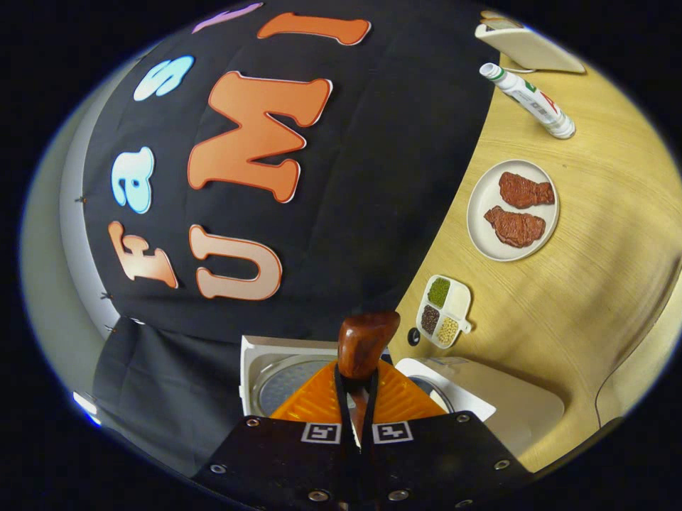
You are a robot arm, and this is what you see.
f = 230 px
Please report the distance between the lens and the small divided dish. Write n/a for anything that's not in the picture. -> About 455 mm.
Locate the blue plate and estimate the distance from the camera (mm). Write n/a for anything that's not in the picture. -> n/a
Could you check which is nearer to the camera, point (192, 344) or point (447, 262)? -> Point (447, 262).
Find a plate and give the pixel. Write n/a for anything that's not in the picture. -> (476, 227)
